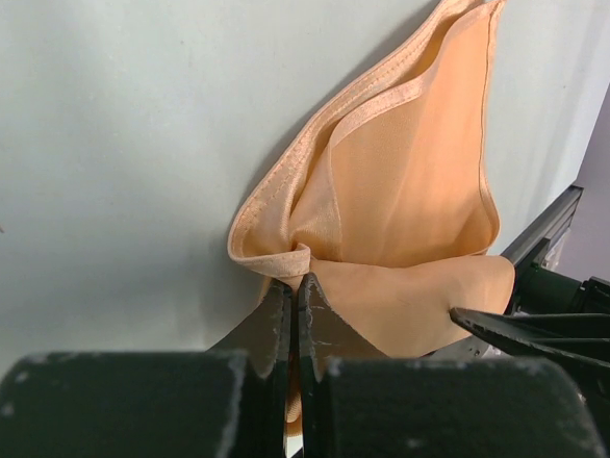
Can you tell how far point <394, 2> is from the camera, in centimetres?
15.9 cm
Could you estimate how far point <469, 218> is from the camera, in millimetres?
275 mm
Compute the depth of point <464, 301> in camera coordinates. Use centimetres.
22.9 cm
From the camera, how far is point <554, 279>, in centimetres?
49.9 cm
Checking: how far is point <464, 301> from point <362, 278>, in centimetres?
8.3 cm
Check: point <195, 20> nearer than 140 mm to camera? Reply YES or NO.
YES
